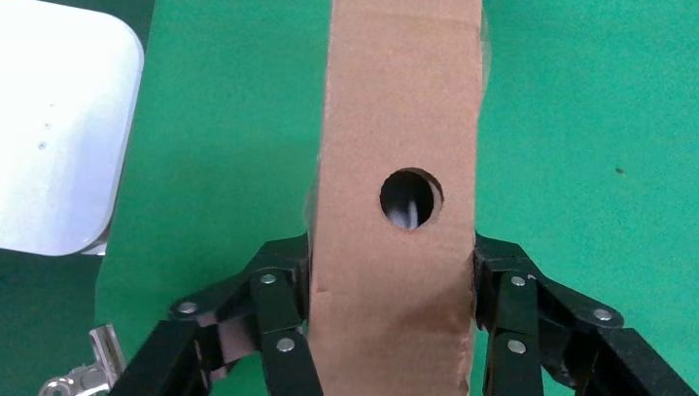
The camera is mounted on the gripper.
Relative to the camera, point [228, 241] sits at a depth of 39.5 centimeters.
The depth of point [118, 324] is 38.9 centimeters.
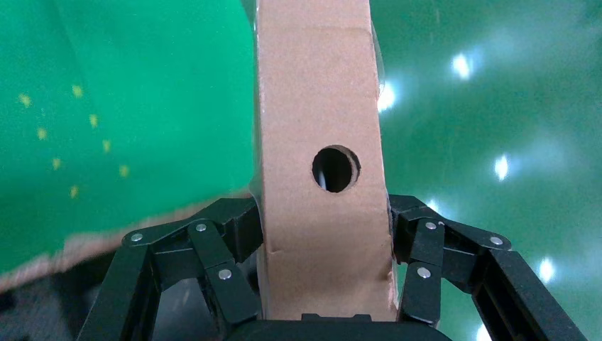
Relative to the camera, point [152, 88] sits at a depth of 56.9 centimeters.
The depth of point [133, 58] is 56.6 centimeters.
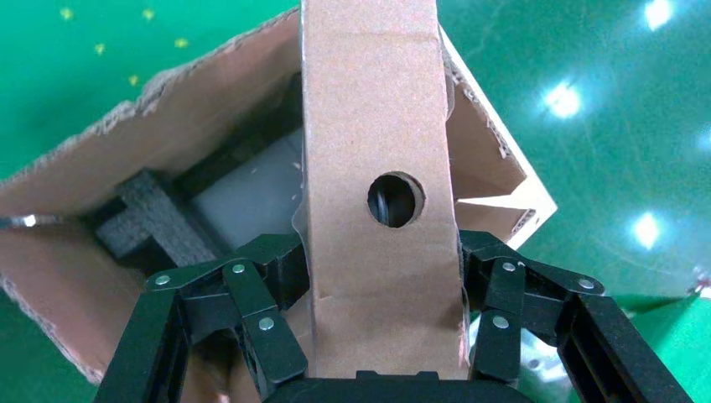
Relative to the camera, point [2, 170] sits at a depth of 44.5 centimeters.
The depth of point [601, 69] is 64.5 centimeters.
